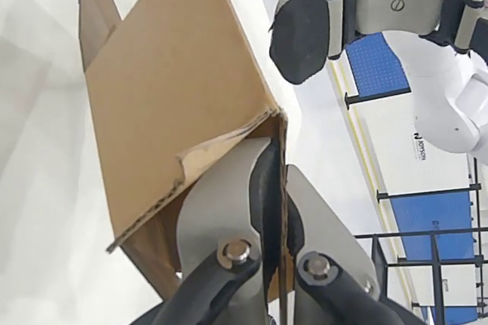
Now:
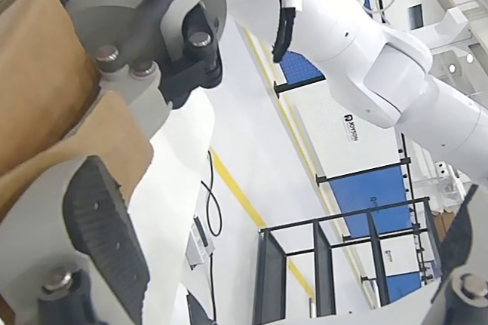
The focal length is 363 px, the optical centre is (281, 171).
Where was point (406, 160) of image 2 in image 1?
[476, 186]
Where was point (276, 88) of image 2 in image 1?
[347, 99]
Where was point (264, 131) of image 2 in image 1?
[331, 141]
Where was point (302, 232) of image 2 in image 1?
[358, 246]
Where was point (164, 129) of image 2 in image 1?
hidden
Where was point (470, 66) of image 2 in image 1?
out of view
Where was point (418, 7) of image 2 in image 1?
out of view
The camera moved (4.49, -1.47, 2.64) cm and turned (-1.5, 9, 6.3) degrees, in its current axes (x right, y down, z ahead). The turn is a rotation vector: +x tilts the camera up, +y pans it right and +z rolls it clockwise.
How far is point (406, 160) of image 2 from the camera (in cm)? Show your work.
Match in image 1: (476, 186)
Lens distortion: small
With the camera's turn undone = (476, 186) rotated by (1.5, -9, -6.3) degrees = (408, 159)
Parallax in x = 408 − 406 = 2 px, too small to triangulate
Estimated depth ≈ 393.4 cm
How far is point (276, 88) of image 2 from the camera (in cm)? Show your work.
Match in image 1: (347, 99)
Lens distortion: small
With the camera's turn undone = (347, 99) rotated by (1.5, -9, -6.3) degrees = (281, 87)
Parallax in x = 281 − 276 = 5 px, too small to triangulate
Estimated depth ≈ 351.0 cm
